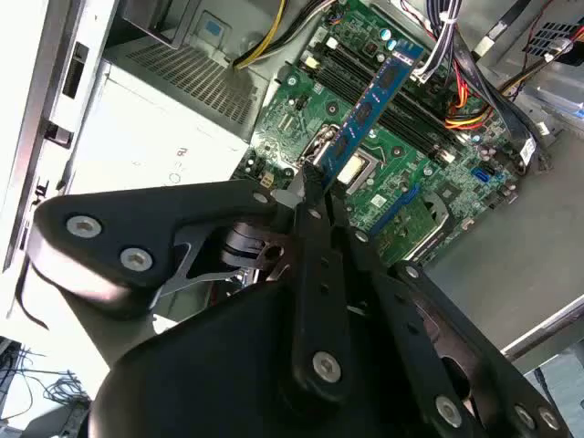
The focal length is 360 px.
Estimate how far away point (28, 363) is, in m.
1.745
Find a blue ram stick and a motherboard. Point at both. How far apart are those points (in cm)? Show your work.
Blue ram stick: at (396, 68), depth ≈ 14.1 cm
Motherboard: at (418, 182), depth ≈ 35.7 cm
Gap across the image ≈ 8.8 cm
Depth gap = 35.7 − 14.1 = 21.6 cm
Distance = √(gap across the image² + depth gap²) = √(8.8² + 21.6²) = 23.3 cm
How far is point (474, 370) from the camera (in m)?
0.090
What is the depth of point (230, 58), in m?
0.307
